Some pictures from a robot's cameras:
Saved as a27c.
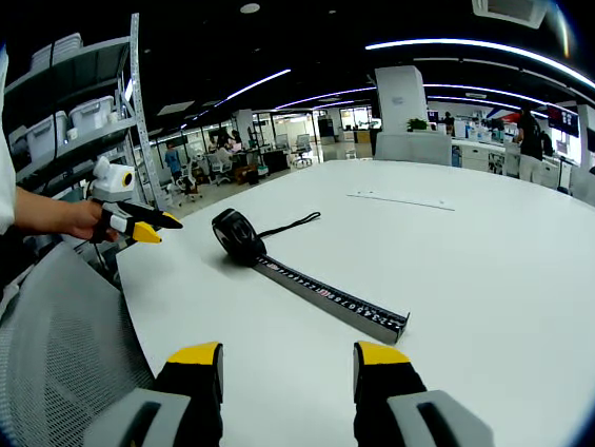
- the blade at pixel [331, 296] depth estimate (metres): 0.24
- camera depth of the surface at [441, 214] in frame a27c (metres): 0.42
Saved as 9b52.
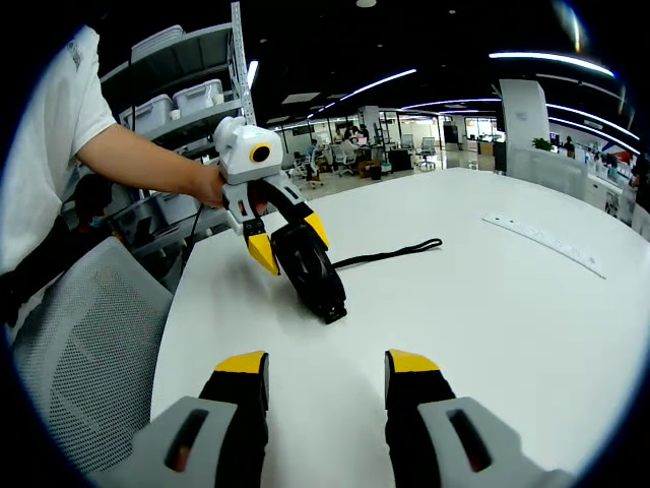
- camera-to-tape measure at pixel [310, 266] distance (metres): 0.20
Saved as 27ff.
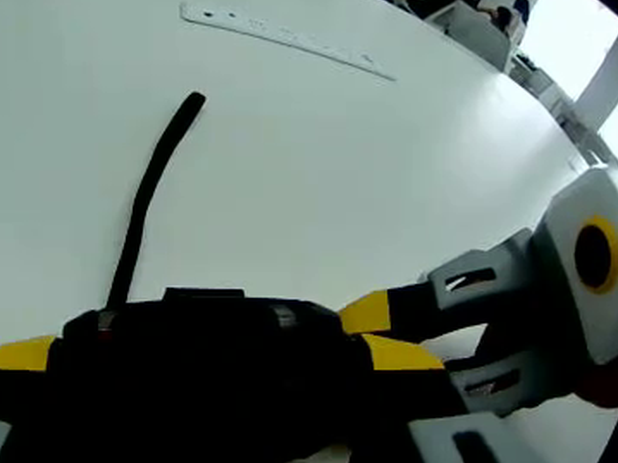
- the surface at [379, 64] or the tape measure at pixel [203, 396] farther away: surface at [379, 64]
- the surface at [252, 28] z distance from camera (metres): 0.37
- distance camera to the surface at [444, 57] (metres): 0.80
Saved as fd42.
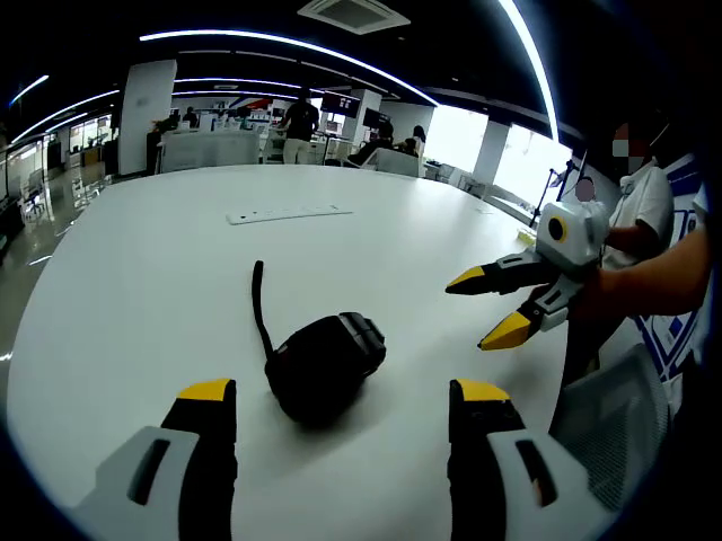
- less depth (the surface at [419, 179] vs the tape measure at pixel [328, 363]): tape measure at pixel [328, 363]
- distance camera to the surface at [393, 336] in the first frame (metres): 0.18
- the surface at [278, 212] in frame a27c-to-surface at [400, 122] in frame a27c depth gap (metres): 3.75
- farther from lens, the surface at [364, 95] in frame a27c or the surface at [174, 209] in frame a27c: surface at [364, 95] in frame a27c
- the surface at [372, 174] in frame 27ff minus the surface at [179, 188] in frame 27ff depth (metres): 0.10
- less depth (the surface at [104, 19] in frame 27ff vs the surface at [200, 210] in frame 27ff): surface at [200, 210] in frame 27ff
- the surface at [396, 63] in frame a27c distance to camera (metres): 3.81
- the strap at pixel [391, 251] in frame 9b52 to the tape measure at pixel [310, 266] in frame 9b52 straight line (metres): 0.15
